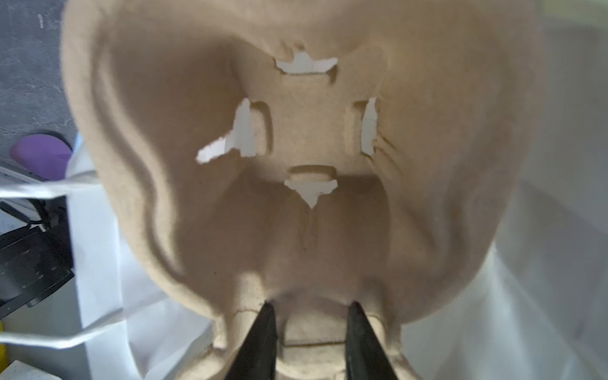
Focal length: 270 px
(1) Next: pixel (287, 159) or pixel (293, 302), which is closer to the camera?
Solution: Pixel (293, 302).
(2) Give me the range from the camera to pixel (140, 211).
Solution: 7.5 cm.
(3) How much distance separates the camera from pixel (323, 310)?
Solution: 9.0 cm.
(4) If you stretched a string from pixel (323, 310) straight to pixel (163, 98), how long would it be?
Solution: 7.6 cm.
(5) From pixel (386, 165), how far is pixel (140, 211)?
Solution: 8.1 cm.
